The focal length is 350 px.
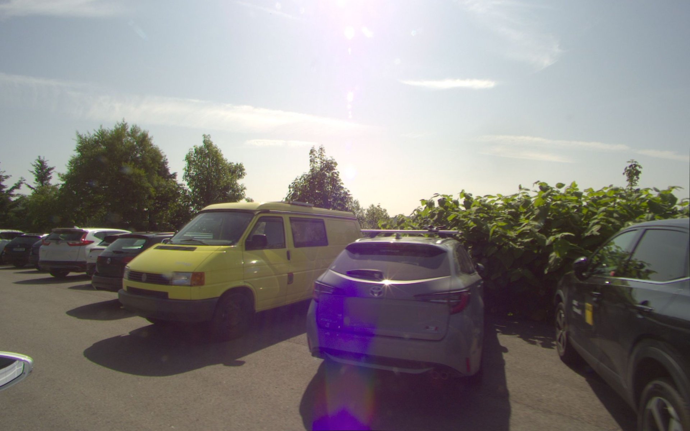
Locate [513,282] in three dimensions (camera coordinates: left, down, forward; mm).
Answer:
(-3063, 1065, 6420)

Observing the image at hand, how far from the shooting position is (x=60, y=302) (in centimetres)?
722

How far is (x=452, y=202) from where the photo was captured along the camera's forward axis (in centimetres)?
864

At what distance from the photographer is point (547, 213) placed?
252 inches

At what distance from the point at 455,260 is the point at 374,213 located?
39.0ft

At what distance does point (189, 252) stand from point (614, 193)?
690 centimetres

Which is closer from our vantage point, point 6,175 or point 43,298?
point 43,298

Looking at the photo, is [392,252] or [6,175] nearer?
[392,252]

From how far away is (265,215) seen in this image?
18.5 feet

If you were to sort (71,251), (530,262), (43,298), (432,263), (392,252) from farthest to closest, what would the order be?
(71,251) → (43,298) → (530,262) → (392,252) → (432,263)

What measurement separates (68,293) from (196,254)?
6000mm

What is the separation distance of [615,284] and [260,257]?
4.25 meters

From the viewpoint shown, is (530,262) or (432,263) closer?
(432,263)

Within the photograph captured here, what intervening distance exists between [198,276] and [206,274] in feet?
0.31

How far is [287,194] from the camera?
14615 mm

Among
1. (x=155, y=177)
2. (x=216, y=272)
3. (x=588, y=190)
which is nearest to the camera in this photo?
(x=216, y=272)

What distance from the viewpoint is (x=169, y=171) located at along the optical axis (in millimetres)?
27993

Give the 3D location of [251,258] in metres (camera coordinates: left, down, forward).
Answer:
(1.39, 0.51, 5.18)

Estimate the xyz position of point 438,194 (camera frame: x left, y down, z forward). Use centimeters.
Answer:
(-221, -62, 841)

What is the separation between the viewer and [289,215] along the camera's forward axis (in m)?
6.13

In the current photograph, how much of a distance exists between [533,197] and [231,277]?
722cm

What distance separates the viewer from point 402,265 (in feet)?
10.9

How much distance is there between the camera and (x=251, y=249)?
5207 millimetres
